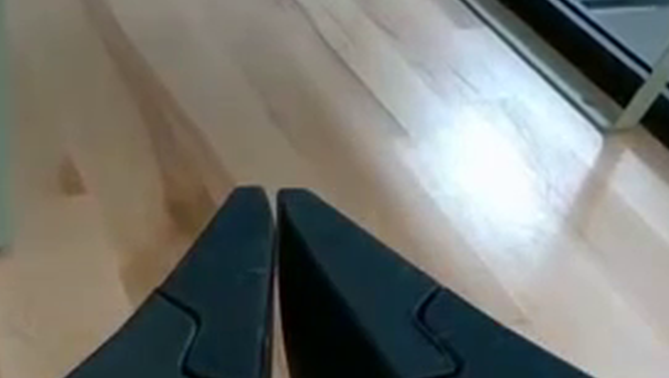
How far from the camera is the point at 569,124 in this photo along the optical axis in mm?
398

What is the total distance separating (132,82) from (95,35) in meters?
0.036

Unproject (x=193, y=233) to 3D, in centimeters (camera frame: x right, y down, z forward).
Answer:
(-5.0, 1.6, 28.3)

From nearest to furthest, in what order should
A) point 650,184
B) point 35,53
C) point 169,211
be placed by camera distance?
point 169,211 → point 35,53 → point 650,184

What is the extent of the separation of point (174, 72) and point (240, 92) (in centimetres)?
3.1

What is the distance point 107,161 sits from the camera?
11.64 inches

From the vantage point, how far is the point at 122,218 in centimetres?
27.8

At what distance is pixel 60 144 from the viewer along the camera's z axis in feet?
0.966

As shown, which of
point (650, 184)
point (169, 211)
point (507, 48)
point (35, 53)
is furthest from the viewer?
point (507, 48)

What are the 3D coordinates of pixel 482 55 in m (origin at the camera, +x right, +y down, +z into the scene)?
(0.075, -0.069, 0.424)

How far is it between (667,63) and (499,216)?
12.2cm

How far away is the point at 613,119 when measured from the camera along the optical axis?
40.8 centimetres

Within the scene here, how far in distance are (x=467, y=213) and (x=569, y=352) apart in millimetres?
65

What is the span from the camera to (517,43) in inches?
17.36

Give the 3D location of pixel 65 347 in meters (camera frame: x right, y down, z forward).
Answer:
(-0.081, 0.047, 0.237)

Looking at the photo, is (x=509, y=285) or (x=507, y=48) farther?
(x=507, y=48)

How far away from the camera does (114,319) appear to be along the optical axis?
249 mm

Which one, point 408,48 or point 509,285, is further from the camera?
point 408,48

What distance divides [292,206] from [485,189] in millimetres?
256

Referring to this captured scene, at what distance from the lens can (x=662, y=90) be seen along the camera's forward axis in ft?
1.328

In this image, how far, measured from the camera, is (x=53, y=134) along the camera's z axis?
0.298 m

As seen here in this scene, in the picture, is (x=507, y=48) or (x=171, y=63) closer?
(x=171, y=63)
